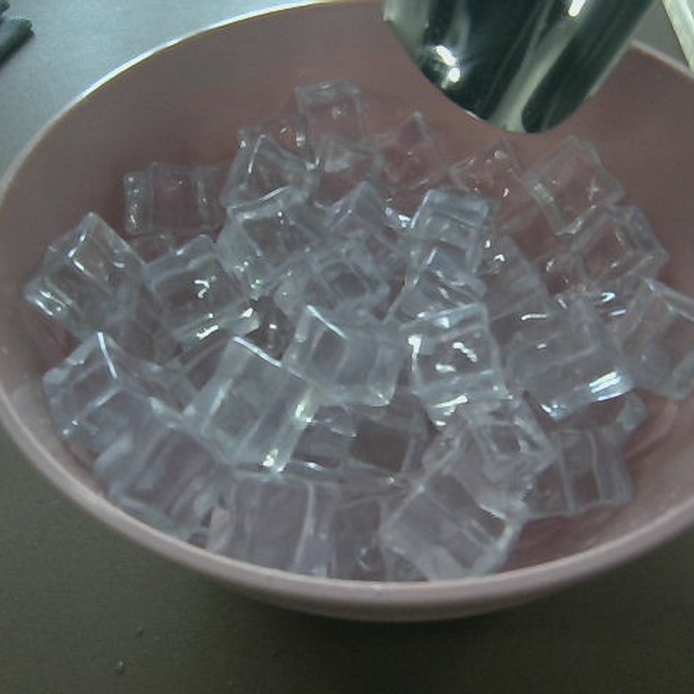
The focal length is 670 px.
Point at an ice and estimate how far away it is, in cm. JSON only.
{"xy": [253, 405], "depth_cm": 16.2}
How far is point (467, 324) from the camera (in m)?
0.18
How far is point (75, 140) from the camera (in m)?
0.19
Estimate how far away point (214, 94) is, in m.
0.22
